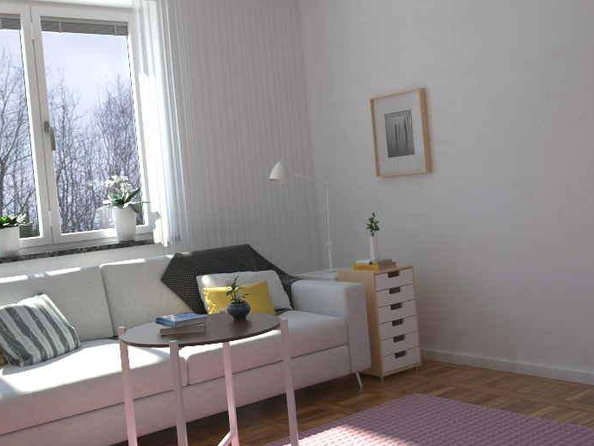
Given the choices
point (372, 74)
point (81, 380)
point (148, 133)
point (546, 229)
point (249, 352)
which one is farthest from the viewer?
point (372, 74)

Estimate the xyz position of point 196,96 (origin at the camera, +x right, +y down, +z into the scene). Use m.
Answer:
(-0.65, -0.82, 4.95)

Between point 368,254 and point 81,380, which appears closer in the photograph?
point 81,380

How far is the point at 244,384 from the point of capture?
385 cm

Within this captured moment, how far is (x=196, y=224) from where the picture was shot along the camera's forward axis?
4949 mm

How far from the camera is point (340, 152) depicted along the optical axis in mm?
5449

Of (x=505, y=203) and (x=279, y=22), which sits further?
(x=279, y=22)

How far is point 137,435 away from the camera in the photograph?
11.4 ft

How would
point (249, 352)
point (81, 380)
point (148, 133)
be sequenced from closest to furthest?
1. point (81, 380)
2. point (249, 352)
3. point (148, 133)

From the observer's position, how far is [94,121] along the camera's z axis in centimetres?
485

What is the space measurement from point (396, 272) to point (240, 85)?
1638 mm

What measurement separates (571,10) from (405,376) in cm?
223

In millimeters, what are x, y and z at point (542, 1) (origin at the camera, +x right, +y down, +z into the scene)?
(1308, -1184, 4153)

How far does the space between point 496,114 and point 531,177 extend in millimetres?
421

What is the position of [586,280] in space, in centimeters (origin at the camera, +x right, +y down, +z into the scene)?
(152, 30, 412)

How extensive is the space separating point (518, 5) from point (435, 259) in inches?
62.5

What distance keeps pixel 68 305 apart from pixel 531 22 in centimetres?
292

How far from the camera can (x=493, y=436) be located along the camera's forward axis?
3.44 m

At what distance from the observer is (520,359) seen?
4.49 metres

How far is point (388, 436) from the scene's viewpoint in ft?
11.6

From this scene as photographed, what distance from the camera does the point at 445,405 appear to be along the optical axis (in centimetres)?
394

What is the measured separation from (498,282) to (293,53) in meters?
2.17

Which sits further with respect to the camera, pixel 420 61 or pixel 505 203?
pixel 420 61
